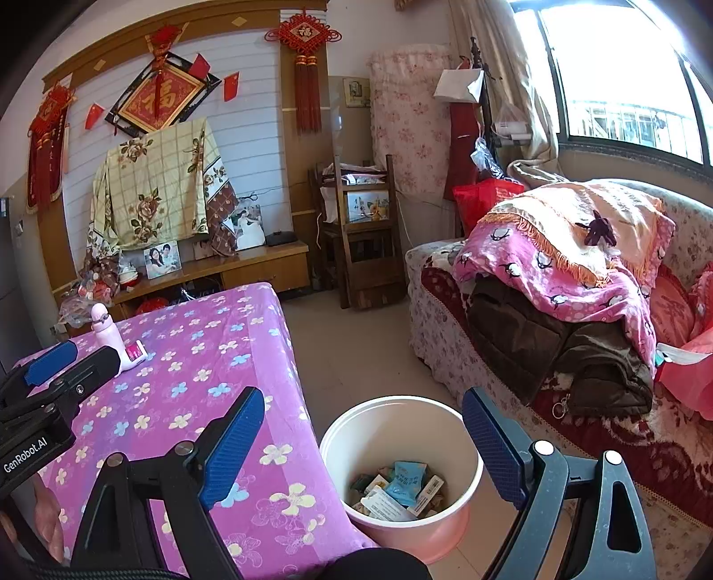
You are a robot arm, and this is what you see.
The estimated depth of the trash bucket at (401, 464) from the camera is 21.8 inches.
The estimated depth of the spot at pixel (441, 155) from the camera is 56.4 inches.
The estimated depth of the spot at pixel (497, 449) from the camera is 3.0 inches.
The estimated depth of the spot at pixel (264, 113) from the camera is 55.9 inches.
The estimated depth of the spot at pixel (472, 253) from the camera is 24.6 inches.
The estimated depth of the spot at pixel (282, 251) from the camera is 61.7 inches.
